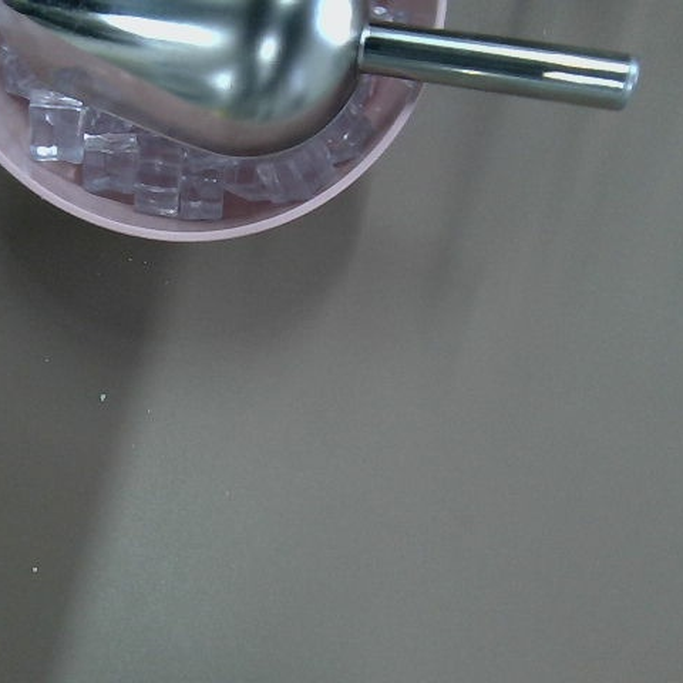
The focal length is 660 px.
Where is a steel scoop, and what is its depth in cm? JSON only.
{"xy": [216, 57], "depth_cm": 23.7}
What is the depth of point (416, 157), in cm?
34.4
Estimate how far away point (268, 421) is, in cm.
34.8
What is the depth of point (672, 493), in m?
0.353
